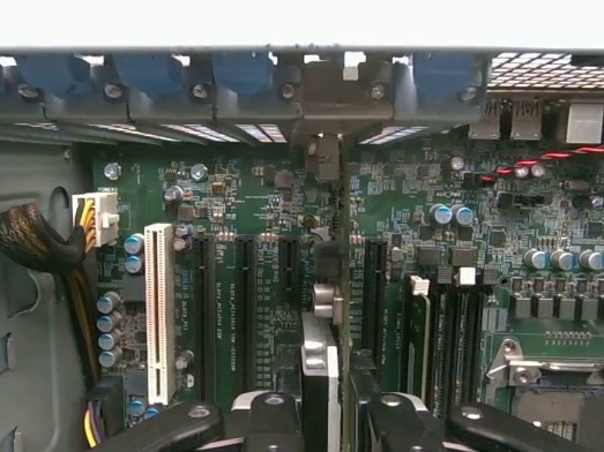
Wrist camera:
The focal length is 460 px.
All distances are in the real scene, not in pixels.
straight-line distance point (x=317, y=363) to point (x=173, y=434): 6.2 cm.
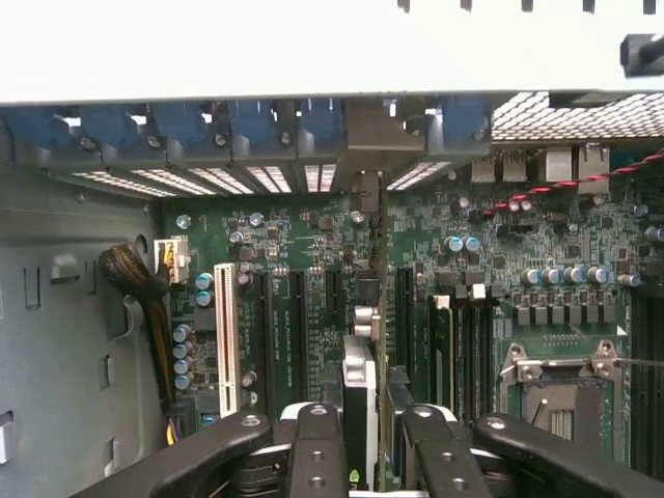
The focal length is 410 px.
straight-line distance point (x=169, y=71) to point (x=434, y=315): 19.0 cm.
